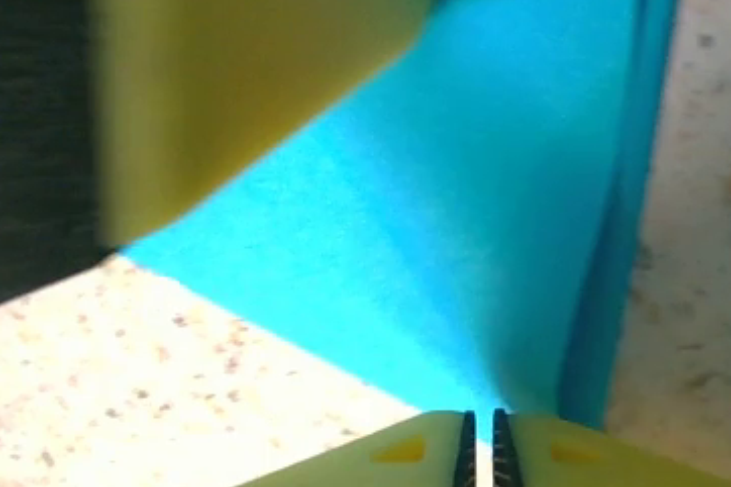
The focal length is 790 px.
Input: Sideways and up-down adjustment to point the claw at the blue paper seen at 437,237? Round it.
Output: left 1 centimetre and up 2 centimetres
